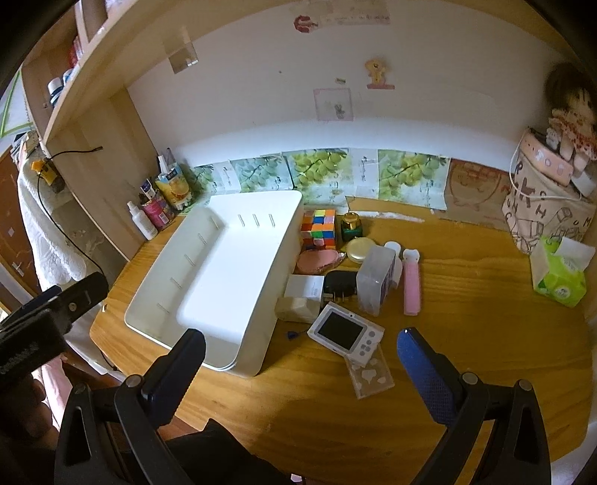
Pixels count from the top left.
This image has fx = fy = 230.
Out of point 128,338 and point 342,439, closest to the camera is point 342,439.
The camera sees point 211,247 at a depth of 48.6 cm.
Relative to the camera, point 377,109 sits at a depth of 35.3 cm.
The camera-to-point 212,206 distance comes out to 49.8 cm.
